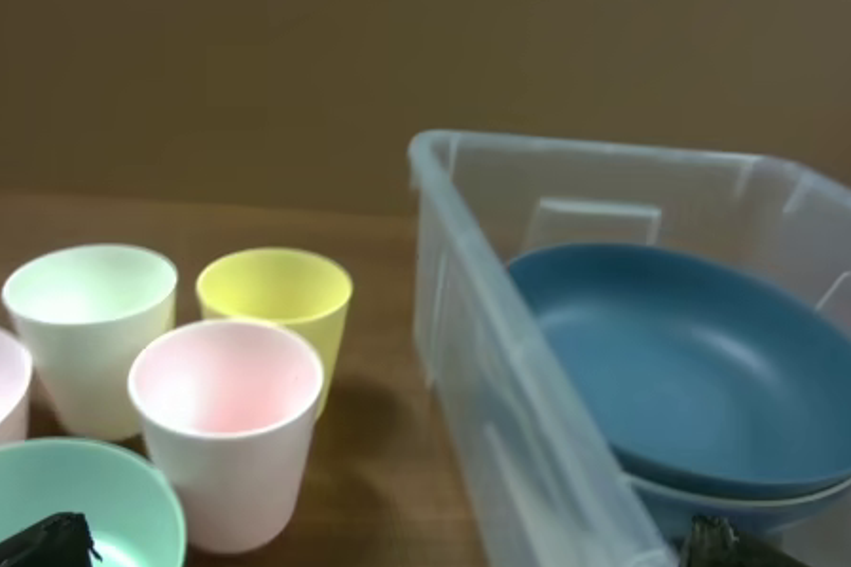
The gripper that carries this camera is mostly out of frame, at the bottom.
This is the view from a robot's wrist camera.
- In the photo, does the blue bowl at (736, 395) appear to the left of the hand?
- No
- If the hand keeps moving straight where it points, how far until the fingertips are level with the green bowl at (6, 486)? Roughly is fine.
- 13 centimetres
- Give me the fingertip distance to the yellow cup. Roughly is fine.
- 26 centimetres
- Please report the left/right offset of the green bowl at (6, 486) from the gripper. Roughly is fine.
- 16 centimetres to the left
